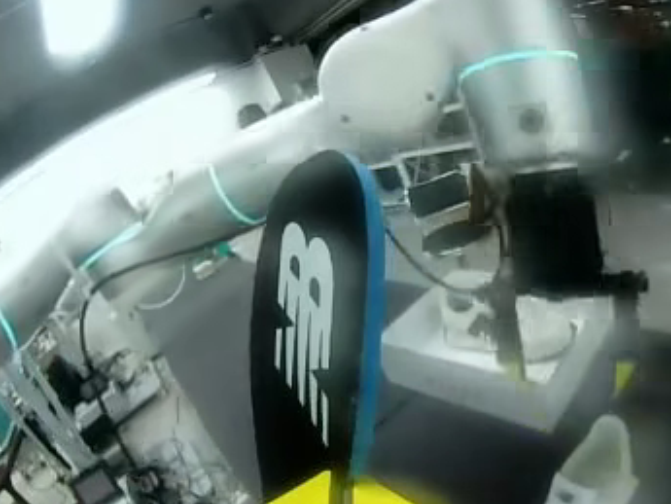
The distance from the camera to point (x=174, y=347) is 1615 mm.
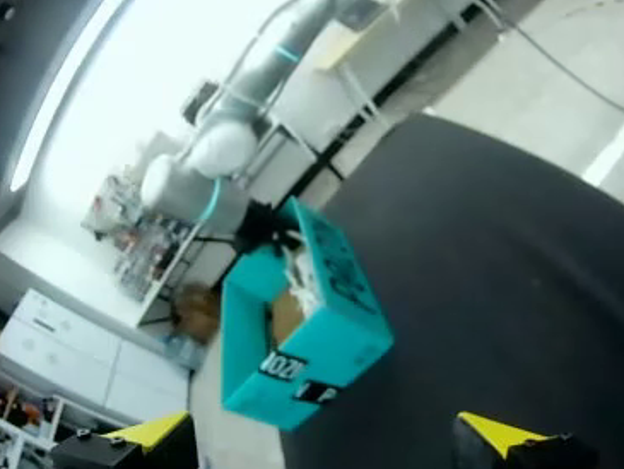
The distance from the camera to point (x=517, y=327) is 400 mm.
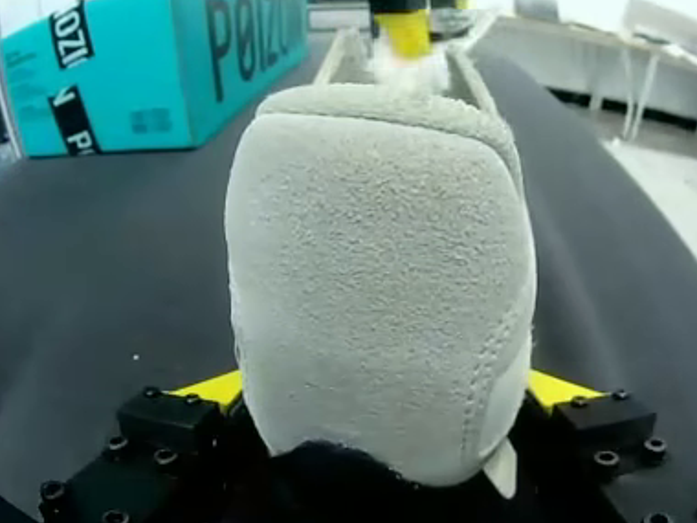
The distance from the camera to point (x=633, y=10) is 1997 mm.
